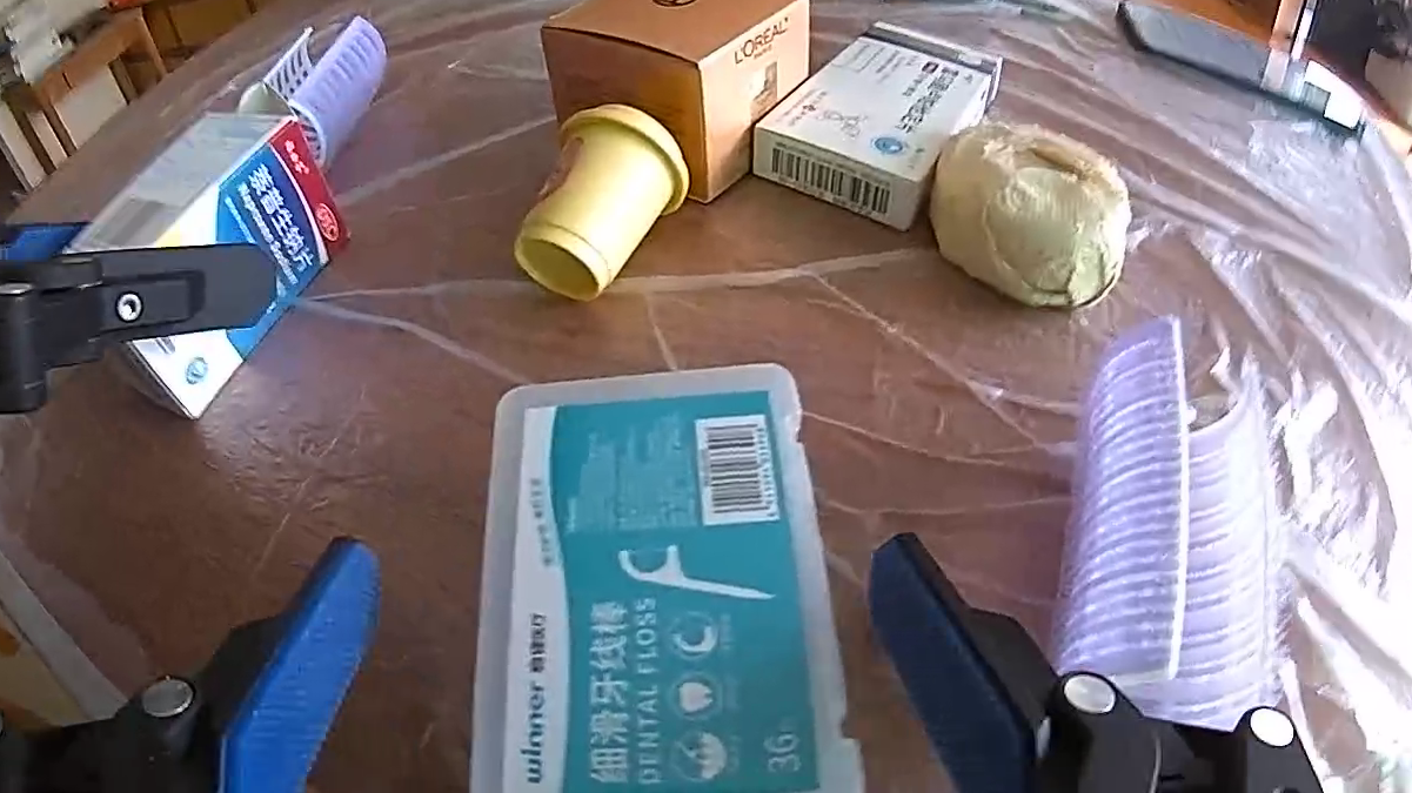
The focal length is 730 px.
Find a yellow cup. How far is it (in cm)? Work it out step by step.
Pixel: (621, 175)
Endpoints: (567, 296), (643, 113)
Span in pixels = √((643 - 567)² + (296 - 113)²) = 198 px
True span ≈ 4.8 cm
Distance = focal length × true span / span in pixels = 730 × 4.8 / 198 = 17.7 cm
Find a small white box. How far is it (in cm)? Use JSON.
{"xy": [856, 138], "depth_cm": 18.3}
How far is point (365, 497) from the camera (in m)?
0.148
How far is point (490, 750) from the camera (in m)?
0.090
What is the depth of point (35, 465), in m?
0.163
